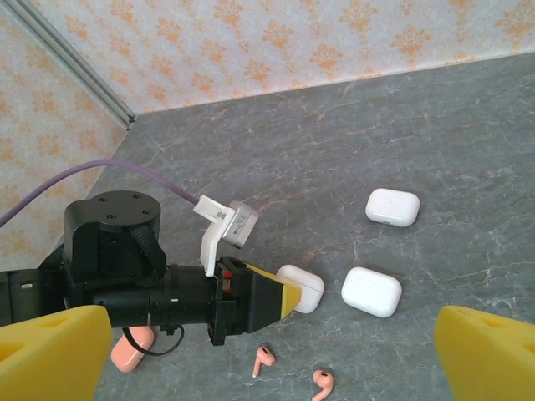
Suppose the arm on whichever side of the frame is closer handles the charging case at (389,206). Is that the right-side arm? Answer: yes
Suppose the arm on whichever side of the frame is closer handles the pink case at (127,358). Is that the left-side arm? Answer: yes
